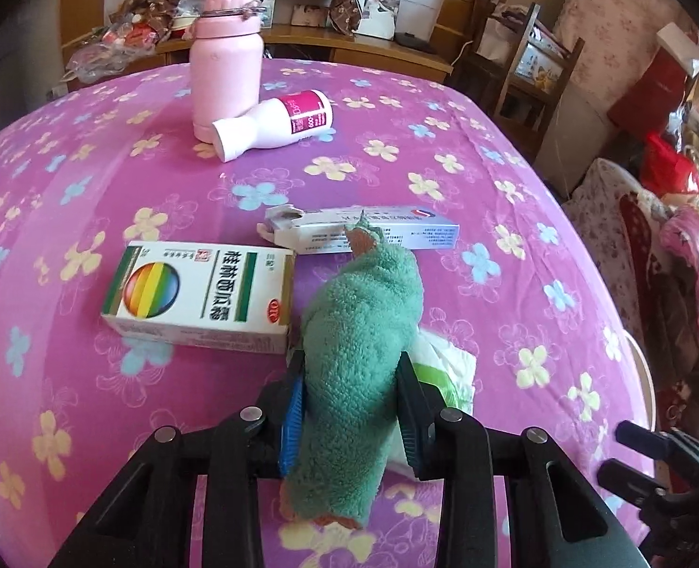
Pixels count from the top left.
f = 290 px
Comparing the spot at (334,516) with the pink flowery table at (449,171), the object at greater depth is the pink flowery table at (449,171).
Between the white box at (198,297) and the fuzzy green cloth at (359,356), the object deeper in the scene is the white box.
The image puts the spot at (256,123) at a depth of 8.4 in.
